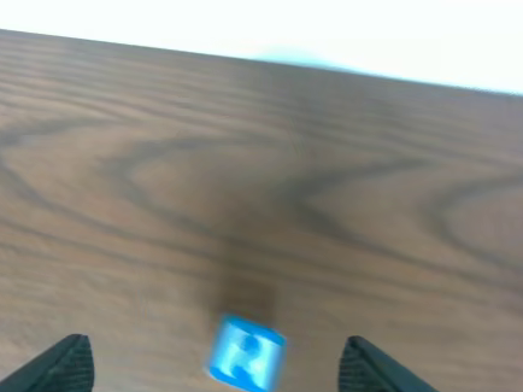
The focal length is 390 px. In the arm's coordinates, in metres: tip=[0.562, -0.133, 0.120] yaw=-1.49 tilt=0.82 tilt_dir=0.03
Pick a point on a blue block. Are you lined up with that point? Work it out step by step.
Blue block: pixel (248, 351)
Going straight down, the gripper lands at: (195, 362)
Offset right in the image ~ 0.024 m
Offset up in the image ~ 0.005 m
Image right, in the arm's axes = (cos(yaw), sin(yaw)) = (cos(-1.49), sin(-1.49)) = (0.081, -0.997)
Image up, in the arm's axes = (-sin(yaw), cos(yaw)) = (0.997, 0.081)
Move = offset right * image right + offset up * image up = 0.024 * (0.081, -0.997) + 0.005 * (0.997, 0.081) = (0.007, -0.024) m
Goal = tip + move = (0.562, -0.133) + (0.007, -0.024) = (0.569, -0.157) m
Distance to move = sqrt(0.007**2 + (-0.024)**2) = 0.025 m
Lined up (within 0.02 m)? 0.025 >= 0.02, so no
